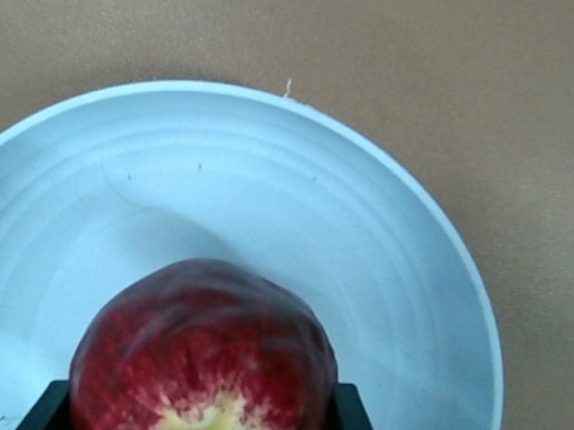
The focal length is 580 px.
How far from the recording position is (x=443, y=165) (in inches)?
7.80

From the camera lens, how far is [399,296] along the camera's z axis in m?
0.192

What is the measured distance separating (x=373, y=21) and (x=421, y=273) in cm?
8.2

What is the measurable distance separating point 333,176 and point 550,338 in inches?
3.90

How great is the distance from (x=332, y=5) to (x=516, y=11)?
0.060 metres

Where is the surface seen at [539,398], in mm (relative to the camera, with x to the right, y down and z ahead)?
(89, 65, 213)

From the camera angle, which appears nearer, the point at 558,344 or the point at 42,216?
the point at 42,216

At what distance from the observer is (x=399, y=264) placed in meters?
0.189

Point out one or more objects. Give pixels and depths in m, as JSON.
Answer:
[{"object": "apple", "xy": [205, 405], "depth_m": 0.116}, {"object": "blue plate", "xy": [57, 234], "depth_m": 0.186}]

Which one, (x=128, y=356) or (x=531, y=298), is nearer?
(x=128, y=356)

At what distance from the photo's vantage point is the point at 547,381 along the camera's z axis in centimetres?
21.2

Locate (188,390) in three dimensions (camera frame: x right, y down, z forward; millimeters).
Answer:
(-20, 36, 116)

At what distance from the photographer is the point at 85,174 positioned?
181 mm

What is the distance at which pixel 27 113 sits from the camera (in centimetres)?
18.8

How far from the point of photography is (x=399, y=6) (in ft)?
0.620

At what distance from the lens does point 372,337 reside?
197 mm

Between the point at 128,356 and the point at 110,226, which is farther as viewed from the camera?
the point at 110,226

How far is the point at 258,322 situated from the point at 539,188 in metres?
0.121
